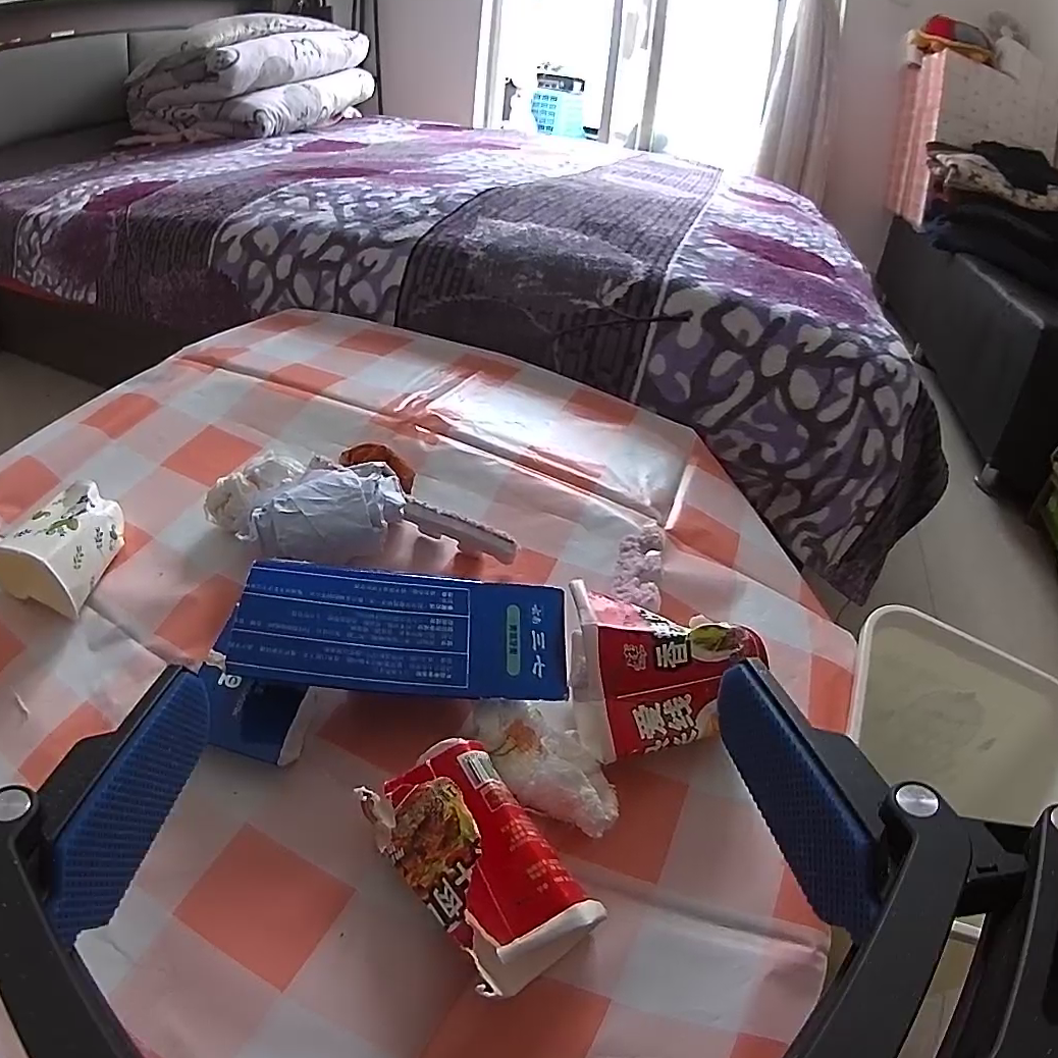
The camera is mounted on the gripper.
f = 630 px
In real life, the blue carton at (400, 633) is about 14.6 cm long.
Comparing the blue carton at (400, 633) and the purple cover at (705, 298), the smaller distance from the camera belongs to the blue carton.
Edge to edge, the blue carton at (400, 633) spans 5.4 cm.
